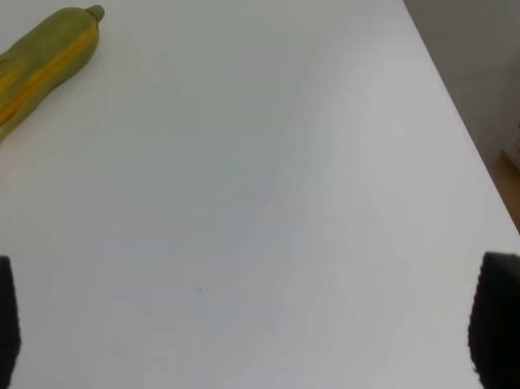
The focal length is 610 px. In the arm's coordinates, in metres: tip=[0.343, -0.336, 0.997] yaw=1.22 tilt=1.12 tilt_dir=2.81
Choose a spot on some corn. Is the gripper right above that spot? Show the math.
Corn: at (9, 78)
Going straight down, the gripper lands: below the image
Error right in the image ~ -0.189 m
Error up in the image ~ 0.310 m
Image right, in the arm's axes = (cos(yaw), sin(yaw)) = (cos(1.22), sin(1.22)) = (0.344, 0.939)
Image up, in the arm's axes = (-sin(yaw), cos(yaw)) = (-0.939, 0.344)
Move = error right * image right + error up * image up = -0.189 * (0.344, 0.939) + 0.310 * (-0.939, 0.344) = (-0.356, -0.071) m
Goal = tip + move = (0.343, -0.336) + (-0.356, -0.071) = (-0.013, -0.407) m
Length of the move = sqrt((-0.356)**2 + (-0.071)**2) = 0.363 m
Lined up (within 0.02 m)? 0.363 >= 0.02, so no
